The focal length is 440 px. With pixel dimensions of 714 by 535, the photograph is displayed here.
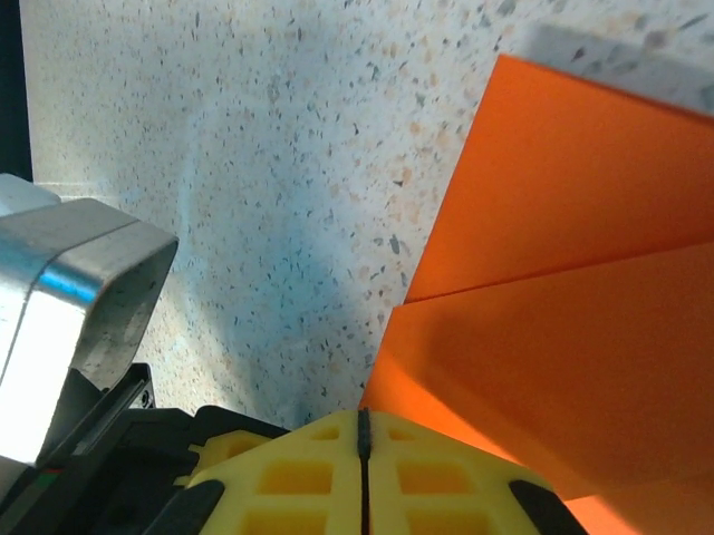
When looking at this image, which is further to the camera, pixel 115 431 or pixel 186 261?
pixel 186 261

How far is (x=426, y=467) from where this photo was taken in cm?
6.9

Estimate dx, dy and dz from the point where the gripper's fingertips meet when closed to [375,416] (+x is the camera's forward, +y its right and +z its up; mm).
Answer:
(-8, 2, 6)

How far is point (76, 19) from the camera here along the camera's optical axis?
298 millimetres

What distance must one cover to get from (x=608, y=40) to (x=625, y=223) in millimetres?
32

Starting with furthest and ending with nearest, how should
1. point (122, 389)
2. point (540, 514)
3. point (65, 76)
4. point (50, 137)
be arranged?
1. point (50, 137)
2. point (65, 76)
3. point (122, 389)
4. point (540, 514)

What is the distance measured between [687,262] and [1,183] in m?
0.148

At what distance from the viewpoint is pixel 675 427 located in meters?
0.071

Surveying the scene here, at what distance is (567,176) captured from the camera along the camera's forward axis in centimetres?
7.9

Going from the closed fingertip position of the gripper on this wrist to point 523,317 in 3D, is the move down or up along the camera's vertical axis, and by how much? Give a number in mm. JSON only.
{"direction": "up", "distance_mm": 25}

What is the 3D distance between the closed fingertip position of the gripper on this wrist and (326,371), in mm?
54

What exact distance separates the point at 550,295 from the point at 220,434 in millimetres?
100

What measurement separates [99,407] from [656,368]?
14.4 centimetres

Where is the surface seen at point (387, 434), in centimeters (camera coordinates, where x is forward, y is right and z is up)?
(7.9, 0.5, -2.9)

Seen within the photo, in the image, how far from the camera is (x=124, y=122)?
0.255 m

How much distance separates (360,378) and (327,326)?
2.0 centimetres

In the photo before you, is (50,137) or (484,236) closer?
(484,236)

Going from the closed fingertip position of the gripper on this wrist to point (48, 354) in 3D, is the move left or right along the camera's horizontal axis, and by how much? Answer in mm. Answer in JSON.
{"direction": "left", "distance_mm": 53}

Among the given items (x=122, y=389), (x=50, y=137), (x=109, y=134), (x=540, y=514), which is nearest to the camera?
(x=540, y=514)

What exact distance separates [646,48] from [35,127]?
0.551 meters

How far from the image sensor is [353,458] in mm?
68

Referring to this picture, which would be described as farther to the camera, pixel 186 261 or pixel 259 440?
pixel 186 261

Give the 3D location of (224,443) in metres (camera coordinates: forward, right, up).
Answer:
(0.126, -0.039, -0.050)

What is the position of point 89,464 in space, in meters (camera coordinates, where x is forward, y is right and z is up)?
(0.107, -0.067, -0.048)

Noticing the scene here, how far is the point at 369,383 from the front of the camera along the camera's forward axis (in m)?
0.128

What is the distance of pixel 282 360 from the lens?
0.537 feet

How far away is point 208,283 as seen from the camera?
20.1cm
